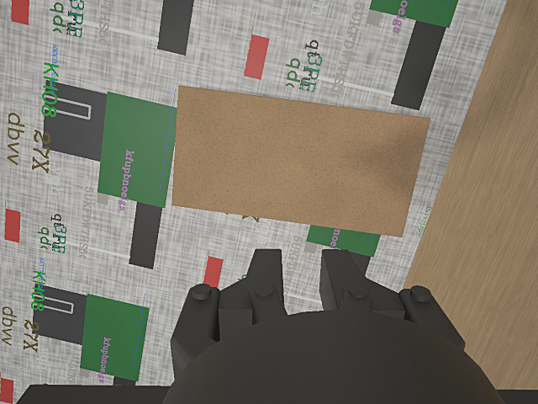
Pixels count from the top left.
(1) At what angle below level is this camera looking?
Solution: 75°.
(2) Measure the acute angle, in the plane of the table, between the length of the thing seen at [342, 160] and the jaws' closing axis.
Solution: 7°.
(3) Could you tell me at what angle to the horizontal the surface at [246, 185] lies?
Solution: 0°.
